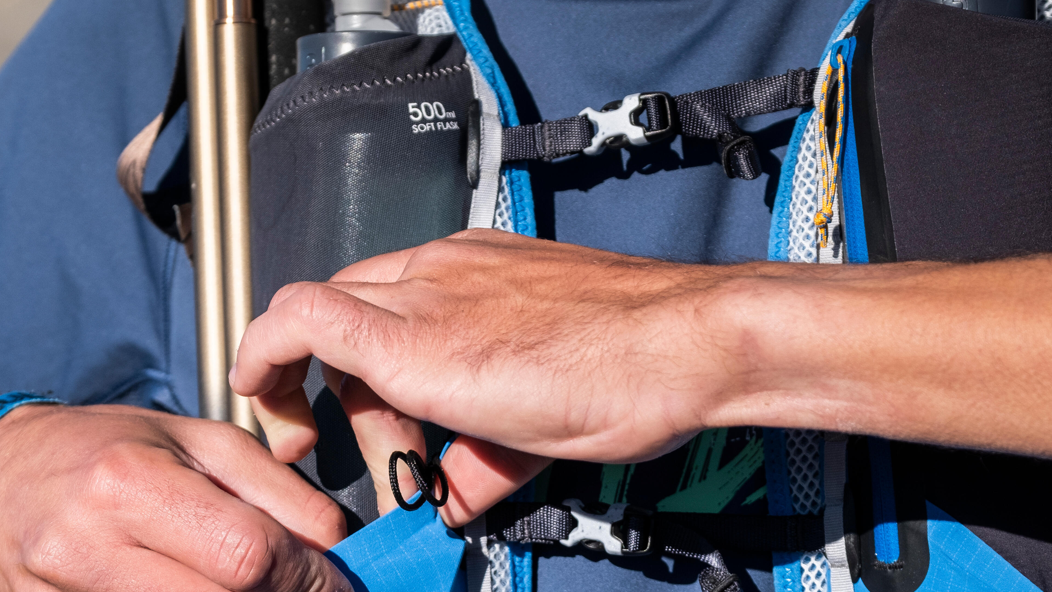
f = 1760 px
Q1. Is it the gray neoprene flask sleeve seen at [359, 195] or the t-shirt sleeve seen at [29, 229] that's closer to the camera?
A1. gray neoprene flask sleeve

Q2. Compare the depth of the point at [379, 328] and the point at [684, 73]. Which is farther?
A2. point at [684, 73]

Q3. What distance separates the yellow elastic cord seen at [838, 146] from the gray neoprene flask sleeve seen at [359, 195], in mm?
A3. 185

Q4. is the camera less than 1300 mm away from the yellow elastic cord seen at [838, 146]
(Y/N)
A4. Y

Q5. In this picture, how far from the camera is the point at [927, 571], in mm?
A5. 651

